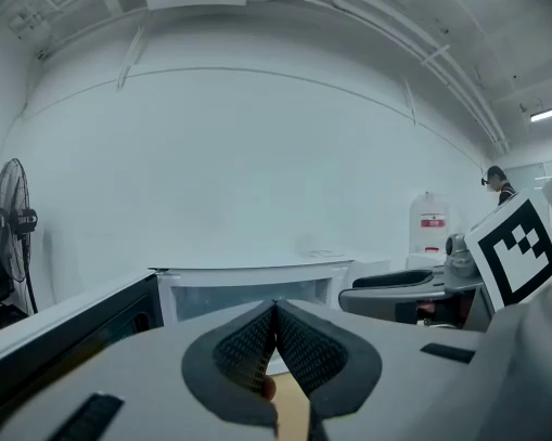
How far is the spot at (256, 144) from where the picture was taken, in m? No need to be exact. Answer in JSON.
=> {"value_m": 0.90}
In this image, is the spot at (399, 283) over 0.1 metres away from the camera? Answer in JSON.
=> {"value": true}
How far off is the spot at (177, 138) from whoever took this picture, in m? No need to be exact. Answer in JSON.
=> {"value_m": 0.79}
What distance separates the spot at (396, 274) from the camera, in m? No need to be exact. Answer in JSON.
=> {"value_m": 0.18}
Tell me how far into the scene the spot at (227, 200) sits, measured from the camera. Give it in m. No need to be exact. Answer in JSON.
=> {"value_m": 0.85}
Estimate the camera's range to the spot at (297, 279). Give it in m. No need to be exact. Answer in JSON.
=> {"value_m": 0.26}
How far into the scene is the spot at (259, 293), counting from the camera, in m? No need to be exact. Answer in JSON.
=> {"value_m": 0.51}
